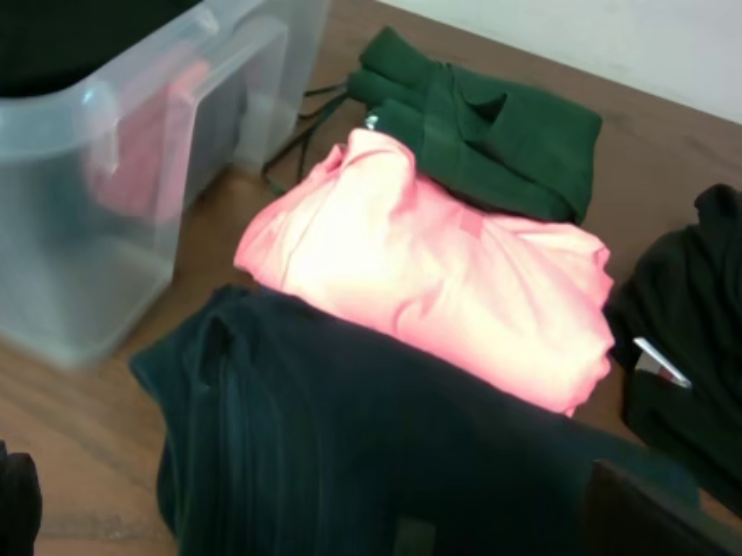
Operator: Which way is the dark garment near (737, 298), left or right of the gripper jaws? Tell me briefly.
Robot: Pretty sure it's right.
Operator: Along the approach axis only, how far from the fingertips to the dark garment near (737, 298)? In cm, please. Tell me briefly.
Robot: Estimated 17 centimeters.
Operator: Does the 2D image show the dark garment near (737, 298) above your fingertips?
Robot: Yes.
